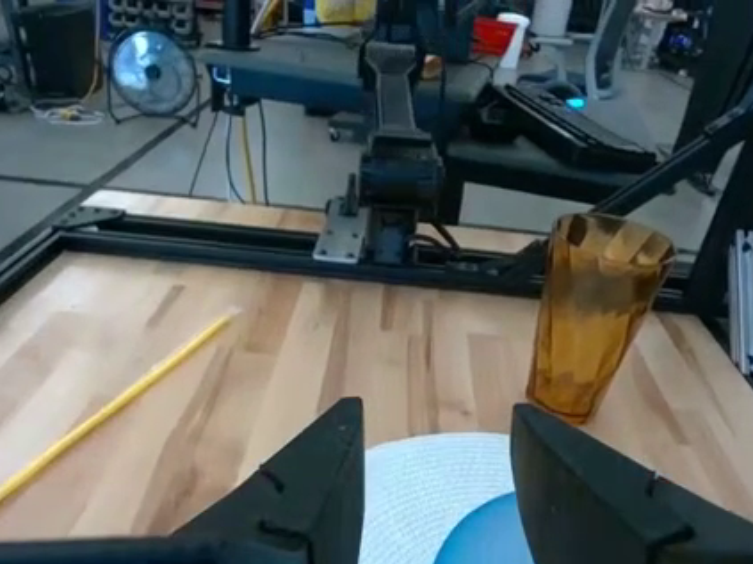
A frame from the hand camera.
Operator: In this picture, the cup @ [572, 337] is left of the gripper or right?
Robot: right
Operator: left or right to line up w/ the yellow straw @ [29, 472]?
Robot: left
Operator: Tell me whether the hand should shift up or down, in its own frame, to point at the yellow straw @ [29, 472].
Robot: down
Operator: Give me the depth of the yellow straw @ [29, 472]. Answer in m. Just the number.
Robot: 0.379
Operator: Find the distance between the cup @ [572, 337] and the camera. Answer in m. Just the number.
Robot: 0.443
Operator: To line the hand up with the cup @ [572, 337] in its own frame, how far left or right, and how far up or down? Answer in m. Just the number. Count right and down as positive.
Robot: 0.126, 0.104
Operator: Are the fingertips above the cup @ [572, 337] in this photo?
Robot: no
